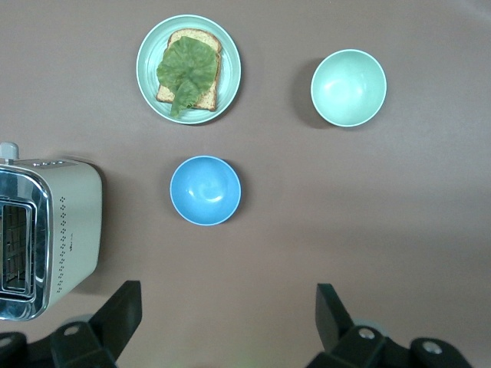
(1) left shift needed to align gripper with the blue bowl at pixel (205,184)? True or false?
Solution: true
(2) Compute the distance along the gripper's forward axis from the finger tips to the blue bowl at pixel (205,184). Report lengths in metres.
Solution: approx. 0.441 m
